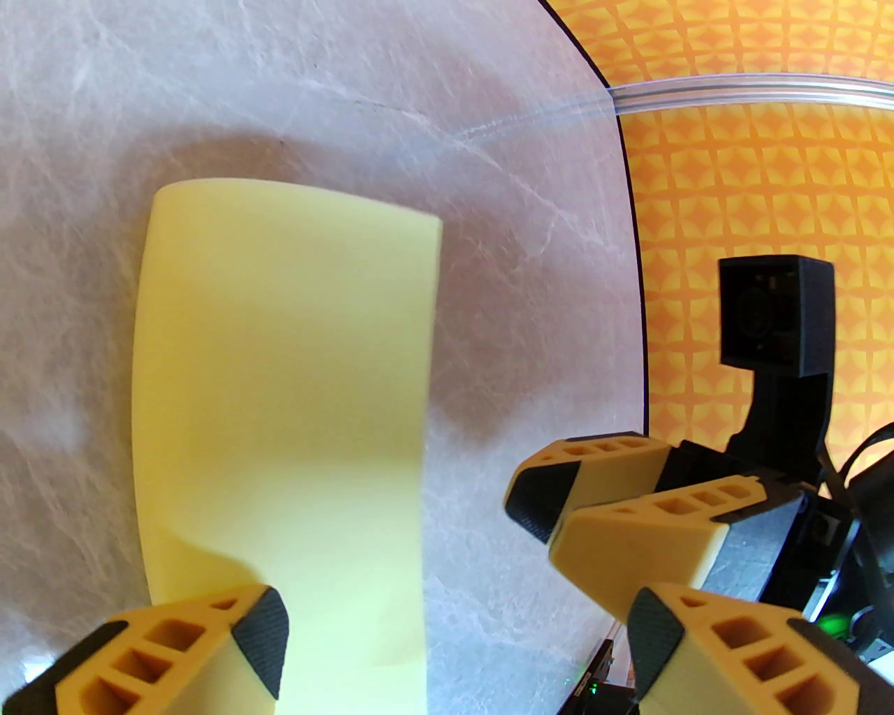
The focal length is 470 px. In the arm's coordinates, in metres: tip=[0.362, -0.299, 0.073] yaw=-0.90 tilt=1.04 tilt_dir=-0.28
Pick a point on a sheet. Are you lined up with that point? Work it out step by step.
Sheet: pixel (279, 419)
Going straight down, the gripper lands at: (335, 566)
Error right in the image: about -0.013 m
Error up in the image: about 0.036 m
Image right, in the arm's axes = (cos(yaw), sin(yaw)) = (cos(-0.90), sin(-0.90)) = (0.622, -0.783)
Image up, in the arm's axes = (-sin(yaw), cos(yaw)) = (0.783, 0.622)
Move = error right * image right + error up * image up = -0.013 * (0.622, -0.783) + 0.036 * (0.783, 0.622) = (0.020, 0.033) m
Target = tip + move = (0.362, -0.299) + (0.020, 0.033) = (0.382, -0.266) m
Length of the move = sqrt(0.020^2 + 0.033^2) = 0.039 m
Lined up (within 0.02 m)? 0.039 >= 0.02, so no
